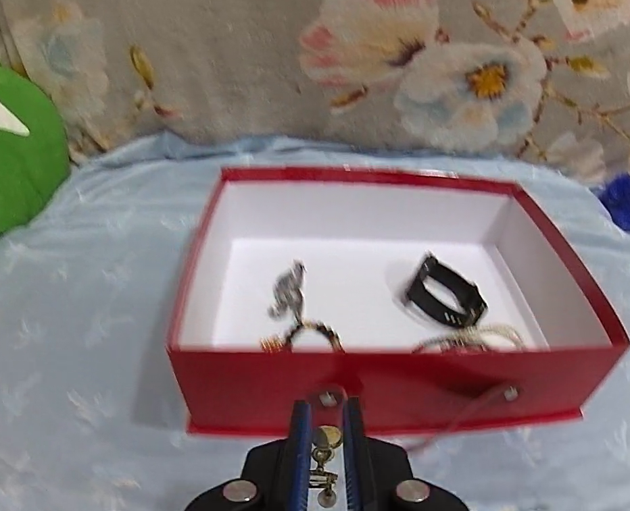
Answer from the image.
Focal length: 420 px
- the spot at (151, 229) / the red box seen at (394, 384) distance: 35.8 centimetres
- the floral grey quilt seen at (394, 0) camera distance: 44.3 centimetres
- the red box seen at (394, 384) distance from lens: 24.4 centimetres
- the spot at (151, 229) depth (from camera): 47.8 centimetres
- 3D dist the spot at (423, 219) to the floral grey quilt seen at (394, 0): 28.3 centimetres
- the spot at (115, 340) depth value: 34.0 centimetres
